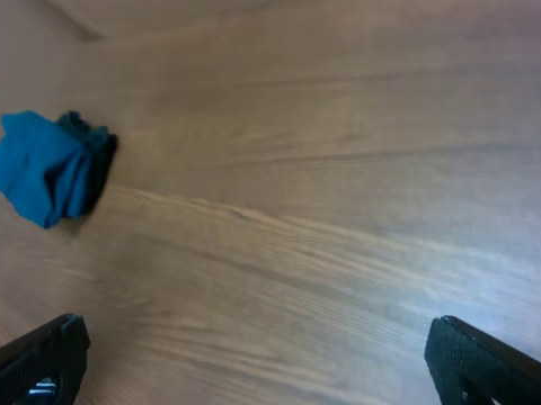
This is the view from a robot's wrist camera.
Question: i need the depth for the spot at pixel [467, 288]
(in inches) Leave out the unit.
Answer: 14.0

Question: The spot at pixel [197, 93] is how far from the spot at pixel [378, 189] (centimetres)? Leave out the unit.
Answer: 38.5

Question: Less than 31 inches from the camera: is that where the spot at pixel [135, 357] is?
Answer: Yes.

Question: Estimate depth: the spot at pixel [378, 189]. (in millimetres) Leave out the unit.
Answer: 432

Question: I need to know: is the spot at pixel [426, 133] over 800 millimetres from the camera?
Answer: No.

